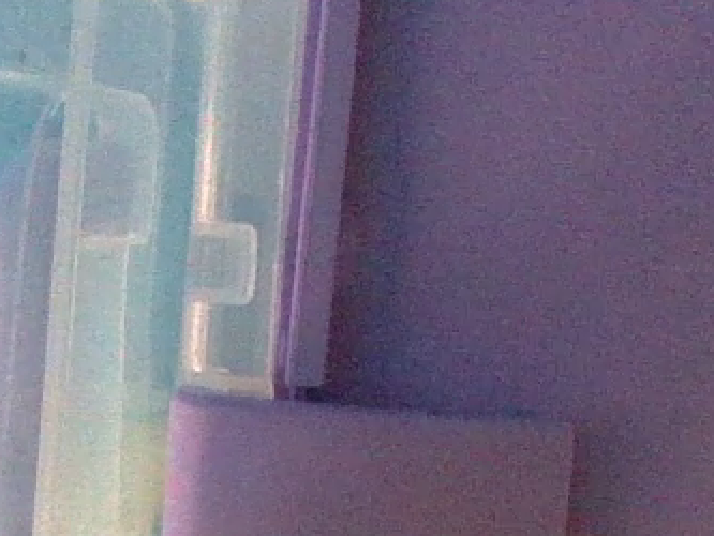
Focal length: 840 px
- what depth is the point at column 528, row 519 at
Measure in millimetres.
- ~90 millimetres
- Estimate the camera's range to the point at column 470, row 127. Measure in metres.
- ~0.104 metres
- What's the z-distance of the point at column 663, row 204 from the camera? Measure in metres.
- ~0.106 metres
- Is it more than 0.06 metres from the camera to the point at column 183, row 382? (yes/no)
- yes
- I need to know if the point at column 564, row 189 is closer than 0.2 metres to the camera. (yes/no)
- yes
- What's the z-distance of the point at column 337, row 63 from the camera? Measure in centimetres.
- ~9.9 centimetres
